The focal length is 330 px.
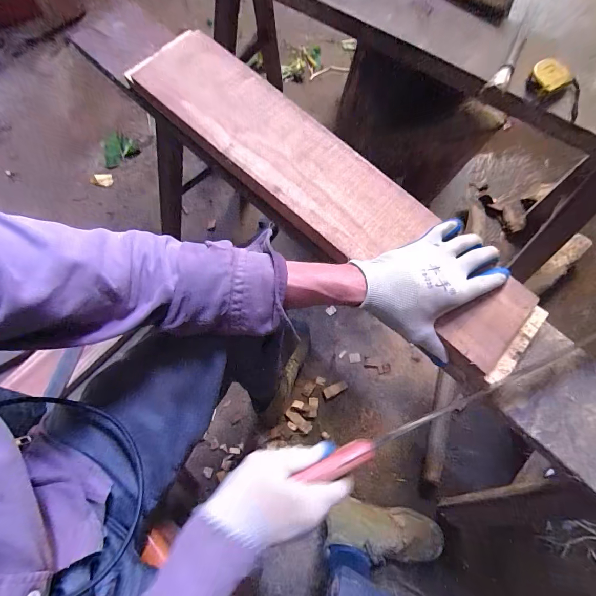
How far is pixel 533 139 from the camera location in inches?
42.98

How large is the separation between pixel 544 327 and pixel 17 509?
55.8cm

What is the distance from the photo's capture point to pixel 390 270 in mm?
367

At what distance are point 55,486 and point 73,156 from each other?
3.531ft

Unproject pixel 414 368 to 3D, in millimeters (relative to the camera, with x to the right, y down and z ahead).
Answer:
(305, 184, 862)

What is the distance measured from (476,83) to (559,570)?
39.93 inches

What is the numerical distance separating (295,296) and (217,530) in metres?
0.22

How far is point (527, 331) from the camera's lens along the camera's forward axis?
0.39 m

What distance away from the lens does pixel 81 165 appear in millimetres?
1053

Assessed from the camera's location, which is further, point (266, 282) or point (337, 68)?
point (337, 68)

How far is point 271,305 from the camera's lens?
1.132ft

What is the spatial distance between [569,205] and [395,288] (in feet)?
1.74

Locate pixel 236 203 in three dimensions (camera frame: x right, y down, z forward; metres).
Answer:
(-0.188, -0.288, 1.005)

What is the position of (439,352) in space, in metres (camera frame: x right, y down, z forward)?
(0.164, 0.063, 0.383)

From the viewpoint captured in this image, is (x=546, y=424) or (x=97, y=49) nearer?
(x=546, y=424)

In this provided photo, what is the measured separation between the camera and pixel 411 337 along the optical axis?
365 mm

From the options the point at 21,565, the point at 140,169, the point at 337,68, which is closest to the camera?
the point at 21,565

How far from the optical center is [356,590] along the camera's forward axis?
53.5cm

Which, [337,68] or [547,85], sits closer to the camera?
[547,85]

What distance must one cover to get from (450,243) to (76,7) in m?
1.48

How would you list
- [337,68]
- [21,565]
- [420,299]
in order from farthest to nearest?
1. [337,68]
2. [420,299]
3. [21,565]

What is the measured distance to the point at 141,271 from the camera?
1.059ft

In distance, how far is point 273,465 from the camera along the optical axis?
30.5 centimetres
